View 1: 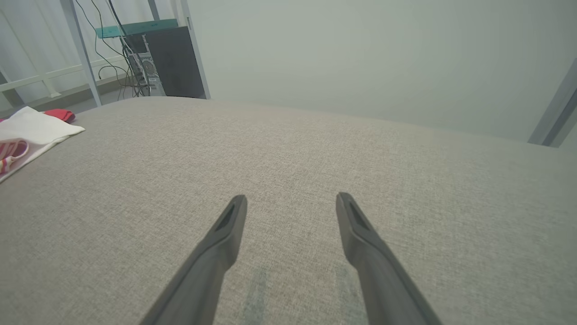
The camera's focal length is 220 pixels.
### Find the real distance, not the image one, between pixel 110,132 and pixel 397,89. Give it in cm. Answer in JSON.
{"result_cm": 59.0}

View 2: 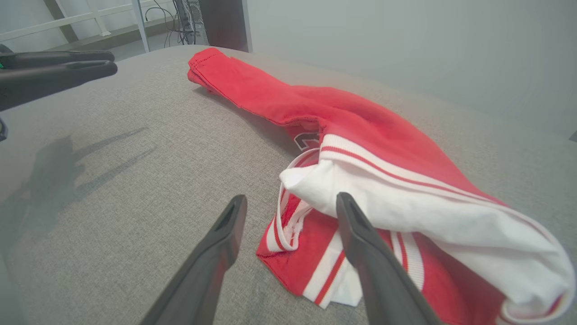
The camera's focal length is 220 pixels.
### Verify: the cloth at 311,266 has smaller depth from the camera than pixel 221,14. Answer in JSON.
{"result": true}

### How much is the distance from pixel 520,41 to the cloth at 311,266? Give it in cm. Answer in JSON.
{"result_cm": 60.3}

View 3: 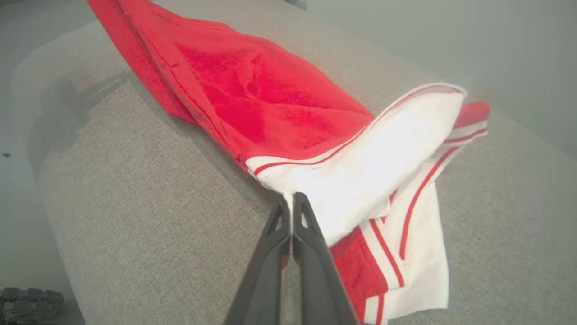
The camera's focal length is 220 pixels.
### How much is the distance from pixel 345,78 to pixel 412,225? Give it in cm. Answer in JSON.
{"result_cm": 20.5}

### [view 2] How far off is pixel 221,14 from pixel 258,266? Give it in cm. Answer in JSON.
{"result_cm": 125.7}

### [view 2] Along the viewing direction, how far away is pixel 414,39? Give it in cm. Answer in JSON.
{"result_cm": 52.2}

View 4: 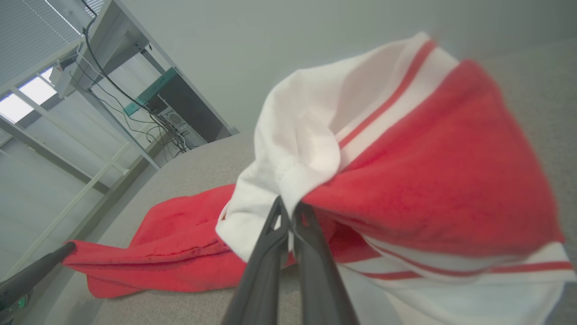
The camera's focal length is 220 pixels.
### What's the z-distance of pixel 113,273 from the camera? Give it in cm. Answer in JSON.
{"result_cm": 23.1}

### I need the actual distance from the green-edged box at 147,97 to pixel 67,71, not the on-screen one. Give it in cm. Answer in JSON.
{"result_cm": 29.2}

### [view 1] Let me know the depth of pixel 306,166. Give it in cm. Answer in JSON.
{"result_cm": 20.9}

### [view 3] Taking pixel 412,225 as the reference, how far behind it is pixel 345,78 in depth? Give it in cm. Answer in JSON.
{"result_cm": 13.4}

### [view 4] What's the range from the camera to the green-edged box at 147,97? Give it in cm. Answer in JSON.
{"result_cm": 101.6}

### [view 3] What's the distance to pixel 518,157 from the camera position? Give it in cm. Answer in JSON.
{"result_cm": 22.5}

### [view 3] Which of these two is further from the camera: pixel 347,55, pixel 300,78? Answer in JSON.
{"result": "pixel 347,55"}

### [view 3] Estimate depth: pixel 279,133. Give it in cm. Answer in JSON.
{"result_cm": 18.8}

